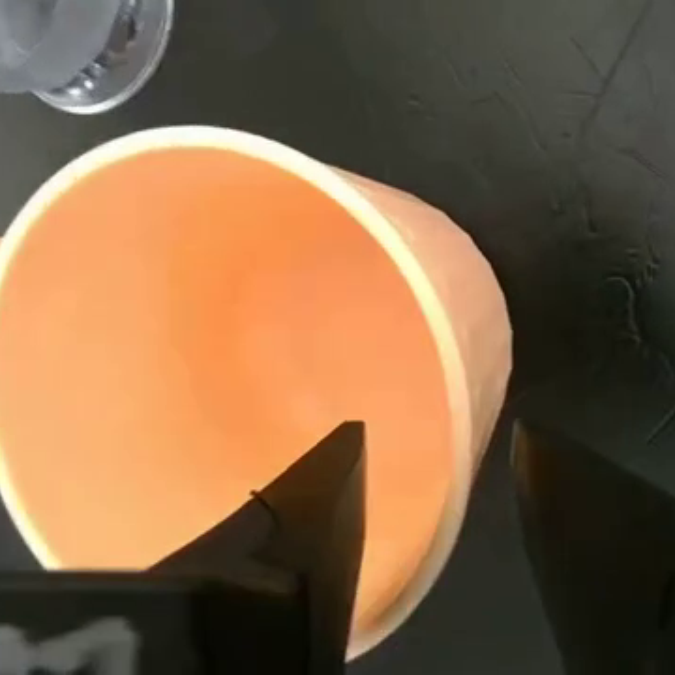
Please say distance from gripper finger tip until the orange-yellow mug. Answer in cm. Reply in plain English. The separation between the fingertips and the orange-yellow mug measures 6.7 cm.
